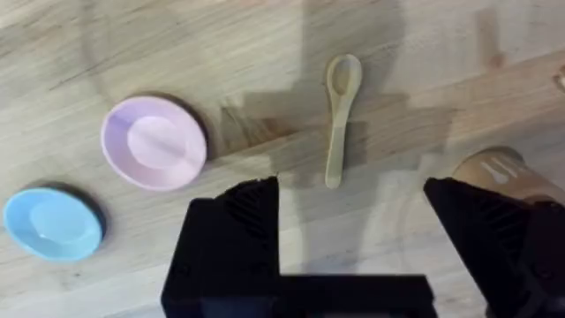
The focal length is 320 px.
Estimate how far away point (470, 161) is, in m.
0.273
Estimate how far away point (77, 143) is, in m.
0.256
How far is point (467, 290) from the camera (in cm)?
35.4
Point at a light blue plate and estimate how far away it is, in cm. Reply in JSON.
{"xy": [51, 223], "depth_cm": 28.5}
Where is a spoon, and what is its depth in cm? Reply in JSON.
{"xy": [344, 75], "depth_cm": 23.8}
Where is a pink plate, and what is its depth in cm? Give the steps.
Position in the image: (154, 140)
Edge pixels: (116, 106), (191, 181)
Apparent size = sqrt((191 - 116)^2 + (181 - 106)^2) = 106 px
Actual size: about 7.8 cm
Depth = focal length * actual size / apparent size = 320 * 7.8 / 106 = 23.5 cm
